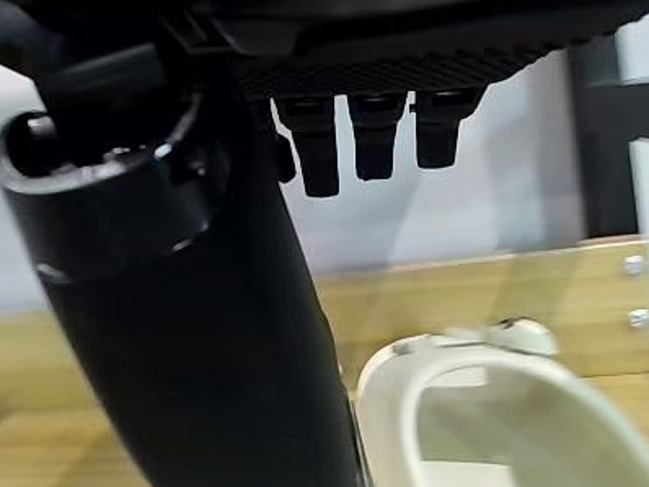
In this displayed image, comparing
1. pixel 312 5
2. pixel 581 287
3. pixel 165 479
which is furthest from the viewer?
pixel 581 287

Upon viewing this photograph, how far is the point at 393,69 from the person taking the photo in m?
0.066

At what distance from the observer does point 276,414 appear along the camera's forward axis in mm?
67

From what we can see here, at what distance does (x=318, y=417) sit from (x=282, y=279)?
0.073ft

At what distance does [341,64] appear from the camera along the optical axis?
62mm

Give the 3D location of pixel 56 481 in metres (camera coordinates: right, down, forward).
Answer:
(-0.164, 0.145, 0.305)

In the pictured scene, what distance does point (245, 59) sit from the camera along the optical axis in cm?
5.8

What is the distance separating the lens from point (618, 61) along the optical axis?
0.914 ft

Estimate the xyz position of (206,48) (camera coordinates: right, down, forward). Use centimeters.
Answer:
(-1.4, -2.3, 5.5)

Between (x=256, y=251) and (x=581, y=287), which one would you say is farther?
(x=581, y=287)

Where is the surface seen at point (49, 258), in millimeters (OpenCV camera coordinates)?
(-30, 2, 53)

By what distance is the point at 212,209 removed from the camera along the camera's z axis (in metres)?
0.054

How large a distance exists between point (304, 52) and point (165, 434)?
51 millimetres

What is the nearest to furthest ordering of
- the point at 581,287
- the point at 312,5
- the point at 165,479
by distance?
the point at 312,5
the point at 165,479
the point at 581,287

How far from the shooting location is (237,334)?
61 millimetres

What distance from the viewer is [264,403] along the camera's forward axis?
6.6 centimetres

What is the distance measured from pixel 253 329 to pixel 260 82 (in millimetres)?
33

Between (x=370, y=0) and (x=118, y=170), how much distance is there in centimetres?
3.1

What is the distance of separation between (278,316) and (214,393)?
0.012 m

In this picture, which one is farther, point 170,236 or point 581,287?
point 581,287

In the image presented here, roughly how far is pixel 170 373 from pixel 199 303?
0.010m

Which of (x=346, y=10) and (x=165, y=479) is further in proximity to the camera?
(x=165, y=479)

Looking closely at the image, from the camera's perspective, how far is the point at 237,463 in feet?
0.227
